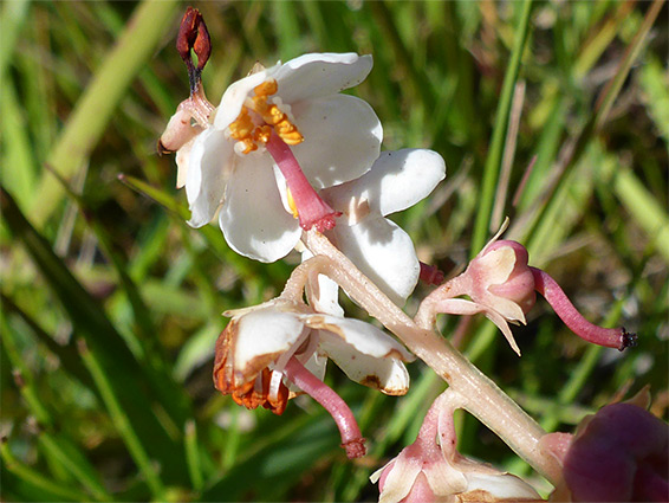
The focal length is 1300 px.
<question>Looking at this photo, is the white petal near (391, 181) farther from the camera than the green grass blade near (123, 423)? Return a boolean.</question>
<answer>False</answer>
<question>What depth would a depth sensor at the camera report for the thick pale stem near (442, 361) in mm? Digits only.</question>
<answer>71</answer>
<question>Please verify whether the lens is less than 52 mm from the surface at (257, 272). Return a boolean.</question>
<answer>False</answer>
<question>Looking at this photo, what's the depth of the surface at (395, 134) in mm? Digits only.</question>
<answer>136</answer>
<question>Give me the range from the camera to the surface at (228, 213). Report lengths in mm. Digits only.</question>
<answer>77</answer>
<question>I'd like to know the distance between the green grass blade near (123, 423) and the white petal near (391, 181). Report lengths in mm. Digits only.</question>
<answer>39</answer>
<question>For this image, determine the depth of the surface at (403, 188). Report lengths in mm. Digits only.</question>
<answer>77</answer>
